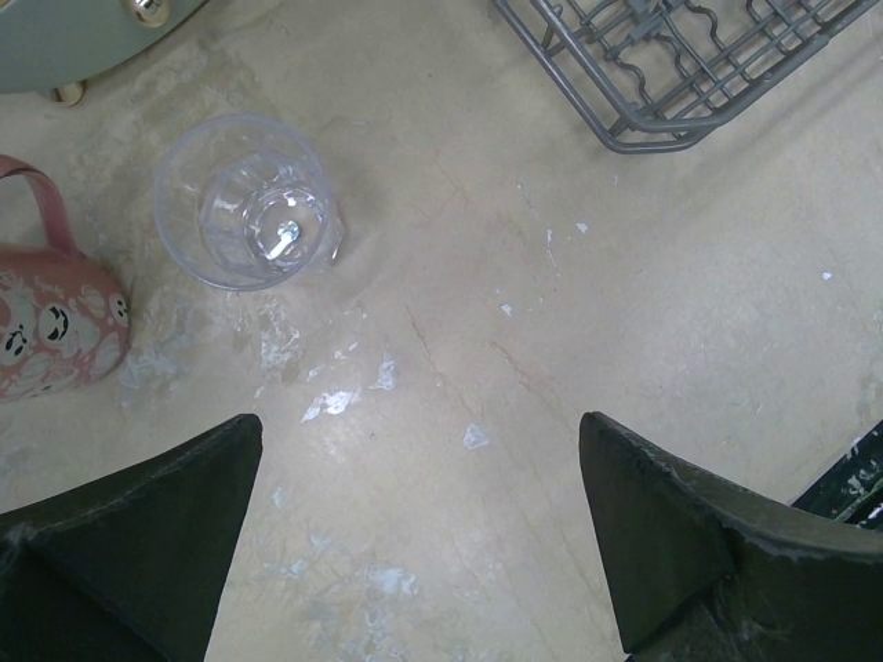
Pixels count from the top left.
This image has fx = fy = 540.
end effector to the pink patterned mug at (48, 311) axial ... 11 cm
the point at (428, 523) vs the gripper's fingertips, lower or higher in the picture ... lower
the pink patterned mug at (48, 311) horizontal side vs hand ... left
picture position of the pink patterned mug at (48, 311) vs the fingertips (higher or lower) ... higher
